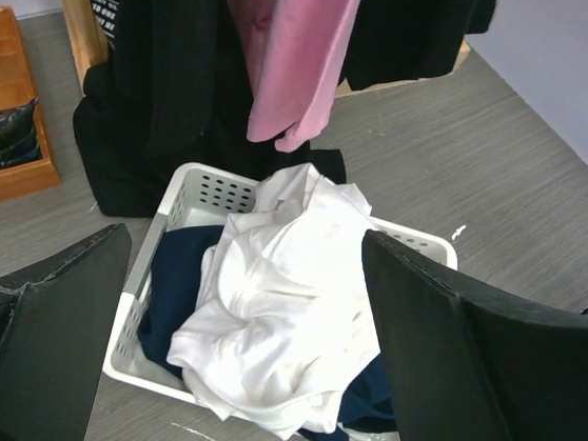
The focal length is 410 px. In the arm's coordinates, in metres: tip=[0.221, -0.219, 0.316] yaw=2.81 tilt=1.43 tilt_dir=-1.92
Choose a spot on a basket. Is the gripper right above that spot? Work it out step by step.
Basket: at (219, 192)
Spot straight below the gripper: (208, 346)
Error right in the picture: about 0.006 m
Error up in the picture: about 0.167 m
Picture right, in the arm's axes = (cos(yaw), sin(yaw)) = (cos(2.81), sin(2.81)) = (-0.946, 0.326)
Picture up, in the arm's axes = (-sin(yaw), cos(yaw)) = (-0.326, -0.946)
Move = error right * picture right + error up * picture up = 0.006 * (-0.946, 0.326) + 0.167 * (-0.326, -0.946) = (-0.060, -0.156) m
Target = tip + move = (0.221, -0.219) + (-0.060, -0.156) = (0.161, -0.375) m
Length of the move = sqrt((-0.060)^2 + (-0.156)^2) = 0.167 m
Lined up (within 0.02 m)? 0.167 >= 0.02, so no
